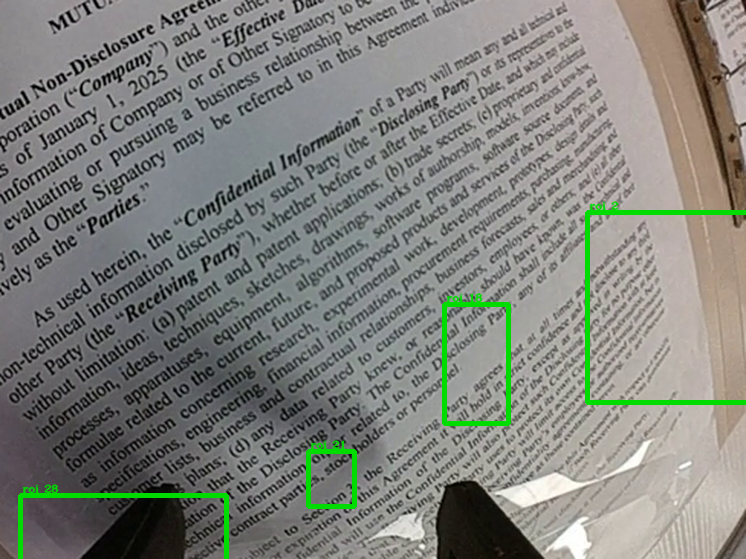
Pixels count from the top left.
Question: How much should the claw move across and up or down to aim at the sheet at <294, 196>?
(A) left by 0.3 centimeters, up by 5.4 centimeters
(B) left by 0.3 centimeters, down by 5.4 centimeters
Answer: A

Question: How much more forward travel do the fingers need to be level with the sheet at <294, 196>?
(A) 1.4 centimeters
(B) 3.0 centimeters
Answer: B

